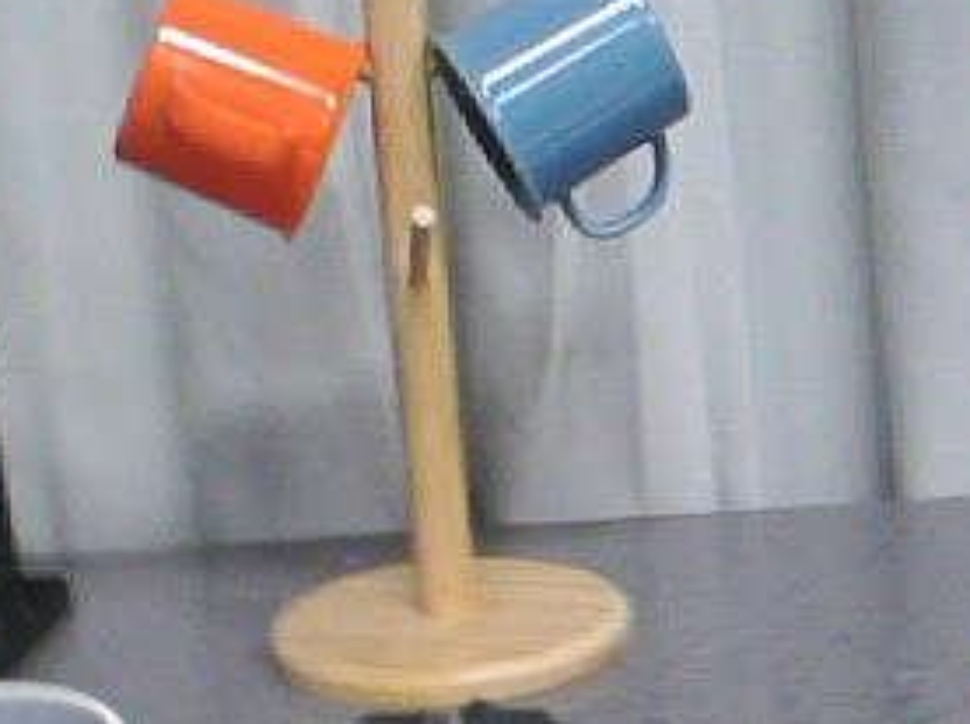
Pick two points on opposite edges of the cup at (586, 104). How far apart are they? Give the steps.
Actual span ≈ 7.2 cm
Endpoints: (488, 157), (673, 58)
Span in the image = √((673 - 488)² + (157 - 58)²) = 210 px
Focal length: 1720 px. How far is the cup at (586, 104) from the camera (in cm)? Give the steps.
Depth = focal length × actual span / span in the image = 1720 × 7.2 / 210 = 59.0 cm
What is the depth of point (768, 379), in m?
0.796
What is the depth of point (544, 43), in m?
0.584
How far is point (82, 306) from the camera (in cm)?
81.4
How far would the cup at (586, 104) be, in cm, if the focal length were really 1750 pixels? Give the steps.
Depth = focal length × actual span / span in the image = 1750 × 7.2 / 210 = 60.0 cm
